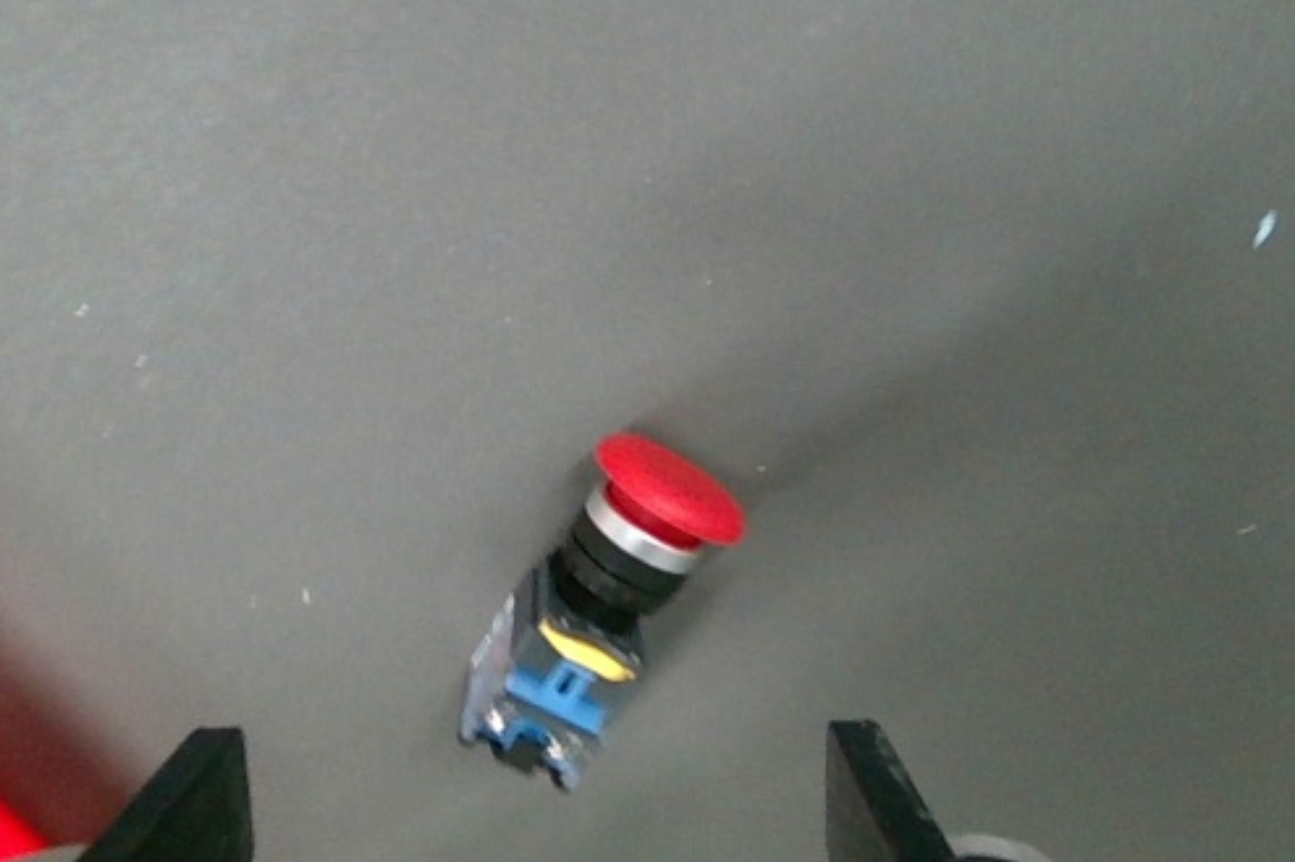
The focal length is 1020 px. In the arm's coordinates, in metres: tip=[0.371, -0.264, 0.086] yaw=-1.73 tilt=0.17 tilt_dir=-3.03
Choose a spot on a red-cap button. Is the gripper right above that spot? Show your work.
Red-cap button: at (599, 622)
Where the gripper would land: (546, 603)
Gap right in the image ≈ 0.012 m
Gap up in the image ≈ -0.006 m
Image right, in the arm's axes = (cos(yaw), sin(yaw)) = (cos(-1.73), sin(-1.73)) = (-0.159, -0.987)
Image up, in the arm's axes = (-sin(yaw), cos(yaw)) = (0.987, -0.159)
Move = gap right · image right + gap up · image up = 0.012 · (-0.159, -0.987) + (-0.006) · (0.987, -0.159) = (-0.008, -0.011) m
Target = tip + move = (0.371, -0.264) + (-0.008, -0.011) = (0.363, -0.275) m
Length of the move = √((-0.008)² + (-0.011)²) = 0.014 m
Lined up (within 0.02 m)? 0.014 < 0.02, so yes
